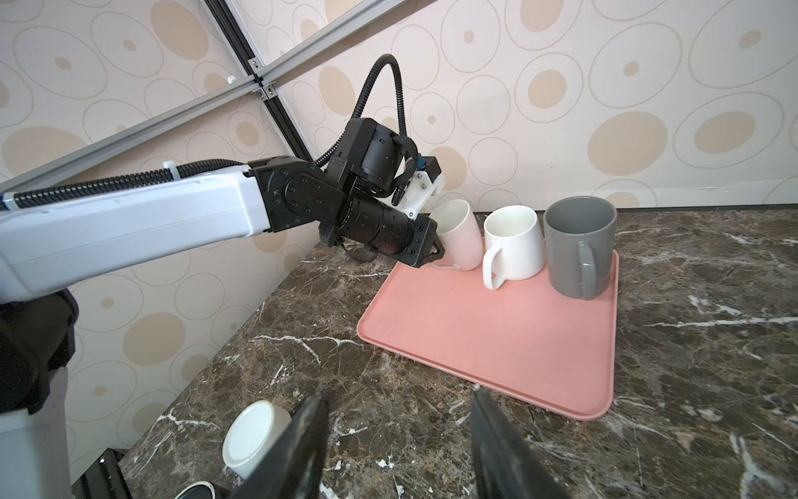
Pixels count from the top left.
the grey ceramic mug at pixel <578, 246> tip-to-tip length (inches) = 5
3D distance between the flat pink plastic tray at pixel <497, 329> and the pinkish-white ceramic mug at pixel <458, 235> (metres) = 0.15
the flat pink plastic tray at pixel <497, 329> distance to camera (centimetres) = 41
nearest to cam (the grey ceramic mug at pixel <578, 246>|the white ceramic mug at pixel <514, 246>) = grey ceramic mug
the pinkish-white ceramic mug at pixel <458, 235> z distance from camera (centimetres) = 47
